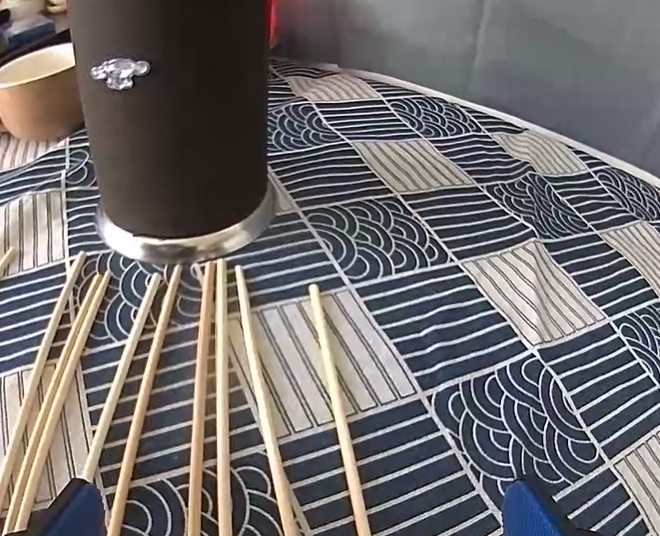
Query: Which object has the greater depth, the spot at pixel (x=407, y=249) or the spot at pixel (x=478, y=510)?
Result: spot at pixel (x=407, y=249)
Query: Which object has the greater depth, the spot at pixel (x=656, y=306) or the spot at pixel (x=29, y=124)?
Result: spot at pixel (x=29, y=124)
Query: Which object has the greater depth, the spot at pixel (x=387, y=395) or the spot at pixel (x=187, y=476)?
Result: spot at pixel (x=387, y=395)
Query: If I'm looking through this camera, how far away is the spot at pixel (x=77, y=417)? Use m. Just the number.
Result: 0.192
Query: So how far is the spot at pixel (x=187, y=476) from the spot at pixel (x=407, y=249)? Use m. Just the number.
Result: 0.185
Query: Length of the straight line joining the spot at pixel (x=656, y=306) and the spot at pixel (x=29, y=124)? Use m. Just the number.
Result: 0.500
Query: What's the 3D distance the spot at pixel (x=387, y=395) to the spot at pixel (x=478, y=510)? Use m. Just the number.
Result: 0.067
